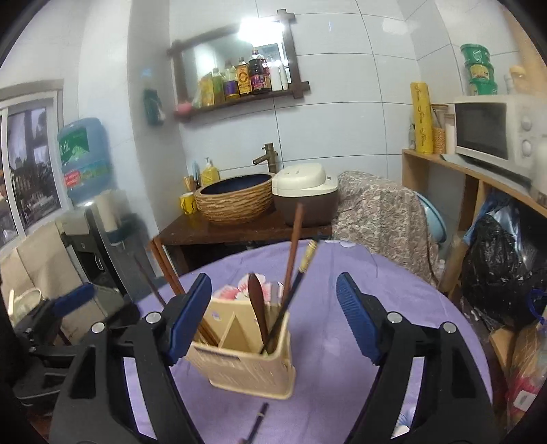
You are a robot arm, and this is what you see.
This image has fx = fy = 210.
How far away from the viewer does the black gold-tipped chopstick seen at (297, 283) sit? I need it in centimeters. Approx. 20 centimeters.
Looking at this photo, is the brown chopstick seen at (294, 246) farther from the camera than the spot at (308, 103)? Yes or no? No.
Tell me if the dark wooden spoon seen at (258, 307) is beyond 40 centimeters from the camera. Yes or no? No.
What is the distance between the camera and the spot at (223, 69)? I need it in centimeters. Approx. 90 centimeters.
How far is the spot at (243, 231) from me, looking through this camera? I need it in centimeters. Approx. 80 centimeters.
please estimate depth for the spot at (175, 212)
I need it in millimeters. Approx. 1070 millimeters.
